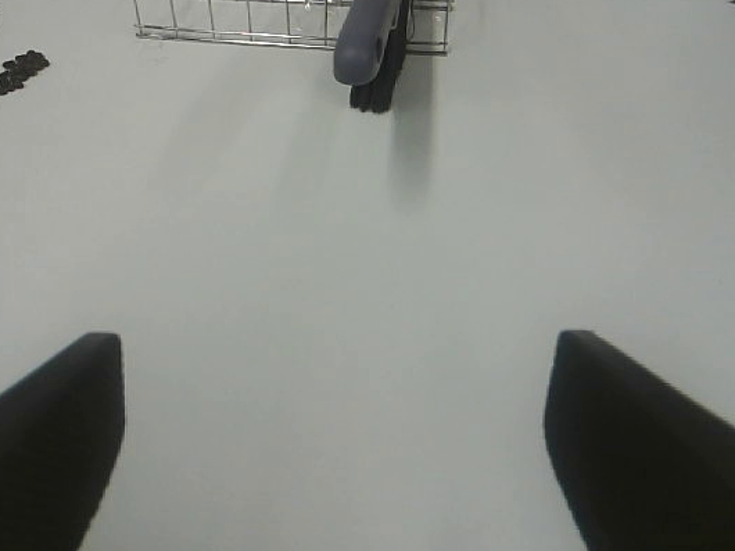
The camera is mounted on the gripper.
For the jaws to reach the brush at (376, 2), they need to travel 1.4 inches to the right, 1.2 inches up and 14.6 inches forward.
